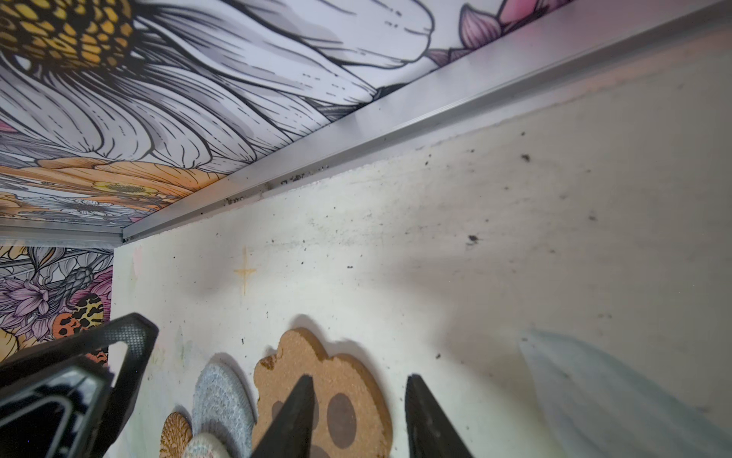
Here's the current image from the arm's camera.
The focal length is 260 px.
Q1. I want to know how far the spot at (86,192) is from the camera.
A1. ~31.9cm.

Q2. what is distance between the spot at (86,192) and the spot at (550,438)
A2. ~48.1cm.

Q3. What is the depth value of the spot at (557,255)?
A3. ~8.5cm.

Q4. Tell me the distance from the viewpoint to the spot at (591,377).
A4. ~7.9cm.

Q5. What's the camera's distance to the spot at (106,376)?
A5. ~10.1cm.

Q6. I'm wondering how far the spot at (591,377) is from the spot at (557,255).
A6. ~3.6cm.

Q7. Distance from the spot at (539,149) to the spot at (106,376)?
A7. ~18.3cm.

